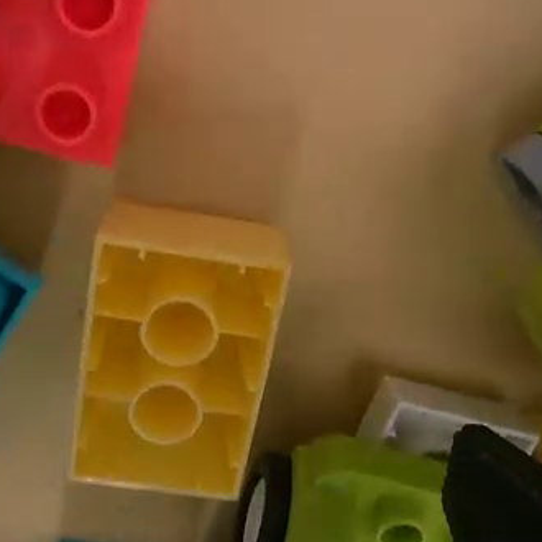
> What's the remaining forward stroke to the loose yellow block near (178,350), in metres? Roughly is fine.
0.02
